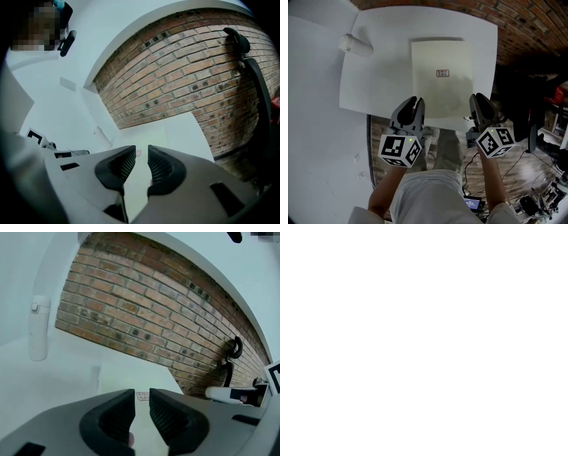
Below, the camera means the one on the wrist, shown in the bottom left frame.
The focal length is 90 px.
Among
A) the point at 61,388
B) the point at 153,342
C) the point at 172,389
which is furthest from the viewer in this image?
the point at 153,342

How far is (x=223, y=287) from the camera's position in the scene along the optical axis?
47.7 cm

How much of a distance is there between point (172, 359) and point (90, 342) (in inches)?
22.38

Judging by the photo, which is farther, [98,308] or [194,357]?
[194,357]

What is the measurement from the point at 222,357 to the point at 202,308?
539mm

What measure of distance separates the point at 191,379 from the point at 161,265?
35.38 inches

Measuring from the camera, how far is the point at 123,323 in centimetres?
55.4

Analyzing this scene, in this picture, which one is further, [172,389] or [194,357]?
[194,357]

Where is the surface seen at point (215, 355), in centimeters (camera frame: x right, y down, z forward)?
(67.0, 10.8, 71.1)

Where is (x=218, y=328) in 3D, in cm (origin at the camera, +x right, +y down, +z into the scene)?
(64.4, -12.9, 63.5)

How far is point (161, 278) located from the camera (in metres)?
0.493

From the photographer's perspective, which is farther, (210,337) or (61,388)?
(210,337)

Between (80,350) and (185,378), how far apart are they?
0.794 meters

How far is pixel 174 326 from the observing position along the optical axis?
0.592 metres

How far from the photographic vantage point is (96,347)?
535 mm

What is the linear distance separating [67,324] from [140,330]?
0.468m

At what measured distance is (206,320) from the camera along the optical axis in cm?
60.3

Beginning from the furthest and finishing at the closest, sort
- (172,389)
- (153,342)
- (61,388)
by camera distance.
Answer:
(153,342) > (172,389) > (61,388)

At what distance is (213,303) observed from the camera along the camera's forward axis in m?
0.567

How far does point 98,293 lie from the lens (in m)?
0.487

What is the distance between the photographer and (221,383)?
85.3 cm

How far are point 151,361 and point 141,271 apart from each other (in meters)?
0.571

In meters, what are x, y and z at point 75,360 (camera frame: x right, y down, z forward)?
(-0.288, 0.072, 0.373)
